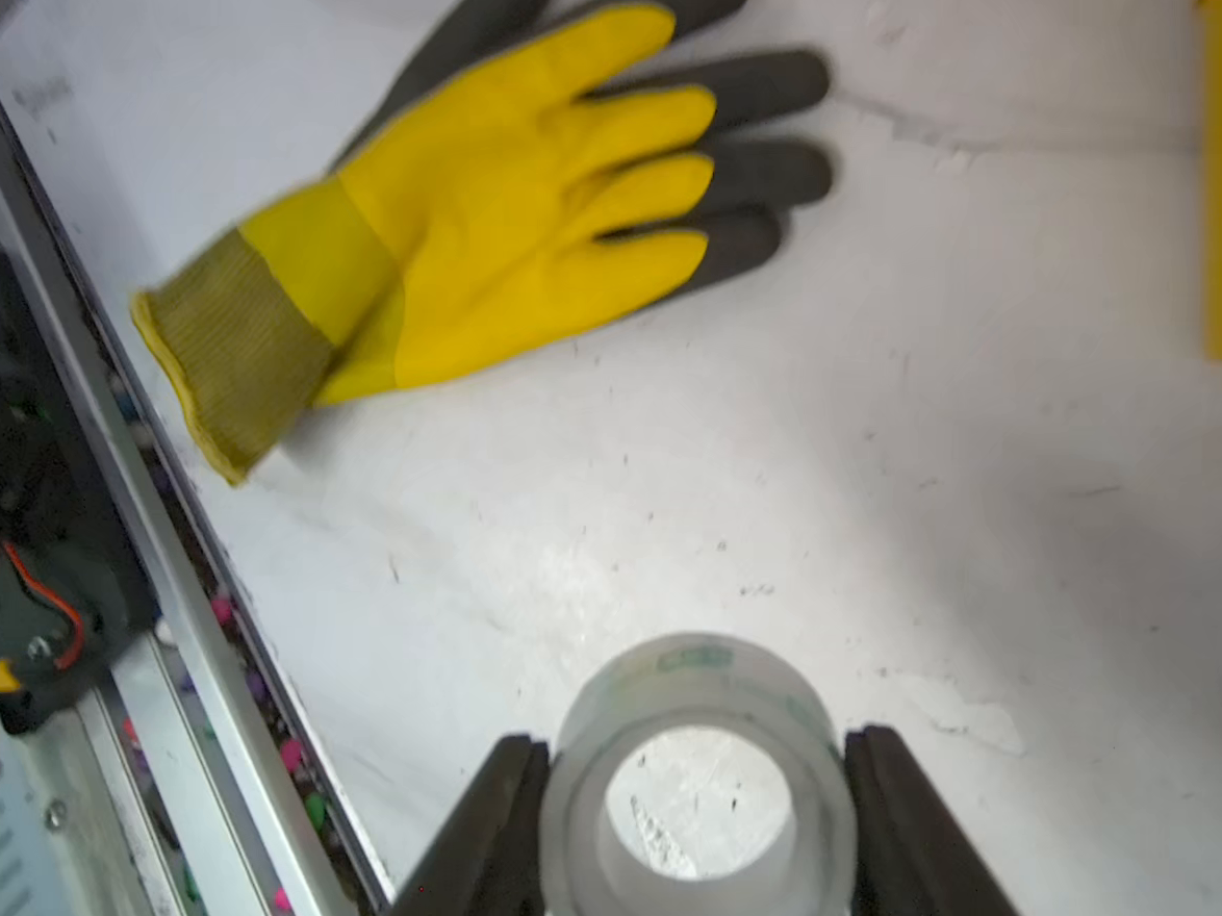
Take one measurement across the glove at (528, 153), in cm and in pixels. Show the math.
Real size ~ 22.7 cm
Edges: (134, 317), (775, 51)
Apparent size = sqrt((775 - 134)**2 + (317 - 51)**2) = 694 px
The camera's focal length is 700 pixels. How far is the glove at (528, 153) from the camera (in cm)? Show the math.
Depth = focal length * real size / apparent size = 700 * 22.7 / 694 = 22.9 cm
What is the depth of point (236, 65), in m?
0.31
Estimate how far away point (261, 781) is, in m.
0.24
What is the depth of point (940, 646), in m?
0.19
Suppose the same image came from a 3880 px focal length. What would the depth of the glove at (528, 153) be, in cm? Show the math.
Depth = focal length * real size / apparent size = 3880 * 22.7 / 694 = 126.9 cm
